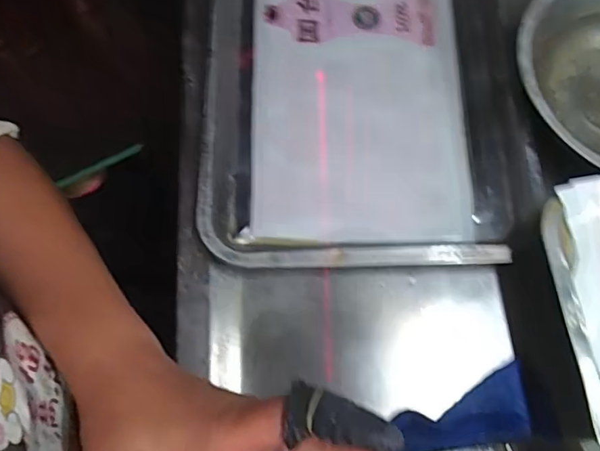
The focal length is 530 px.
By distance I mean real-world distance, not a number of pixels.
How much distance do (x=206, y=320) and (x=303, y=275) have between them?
0.07 metres

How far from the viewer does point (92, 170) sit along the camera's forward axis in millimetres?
627

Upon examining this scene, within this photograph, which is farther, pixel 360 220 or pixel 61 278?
pixel 360 220

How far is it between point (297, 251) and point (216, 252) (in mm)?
56

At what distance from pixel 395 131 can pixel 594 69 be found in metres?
0.19

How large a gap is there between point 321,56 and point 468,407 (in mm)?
312

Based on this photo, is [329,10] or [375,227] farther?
[329,10]

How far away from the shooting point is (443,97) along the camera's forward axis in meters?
0.44

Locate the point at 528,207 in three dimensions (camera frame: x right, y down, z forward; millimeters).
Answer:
(177, -14, 384)

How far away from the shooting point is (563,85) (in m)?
0.42

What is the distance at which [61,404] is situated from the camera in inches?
12.87

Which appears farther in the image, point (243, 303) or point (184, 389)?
point (243, 303)

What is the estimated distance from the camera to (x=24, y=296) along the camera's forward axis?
1.054 ft

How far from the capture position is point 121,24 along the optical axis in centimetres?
71.8

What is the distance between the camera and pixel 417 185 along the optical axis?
16.24 inches

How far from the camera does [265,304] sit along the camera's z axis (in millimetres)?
381

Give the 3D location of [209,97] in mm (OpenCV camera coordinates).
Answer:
(-67, -99, 425)

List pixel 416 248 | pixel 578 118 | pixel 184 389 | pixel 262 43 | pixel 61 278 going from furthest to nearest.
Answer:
1. pixel 262 43
2. pixel 578 118
3. pixel 416 248
4. pixel 61 278
5. pixel 184 389

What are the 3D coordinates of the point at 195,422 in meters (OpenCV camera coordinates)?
(-0.047, 0.092, 0.255)

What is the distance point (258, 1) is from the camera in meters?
0.48

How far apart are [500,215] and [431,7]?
207 mm

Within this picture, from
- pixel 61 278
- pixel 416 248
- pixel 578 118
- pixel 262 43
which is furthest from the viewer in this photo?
pixel 262 43

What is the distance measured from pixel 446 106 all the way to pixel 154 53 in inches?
17.79
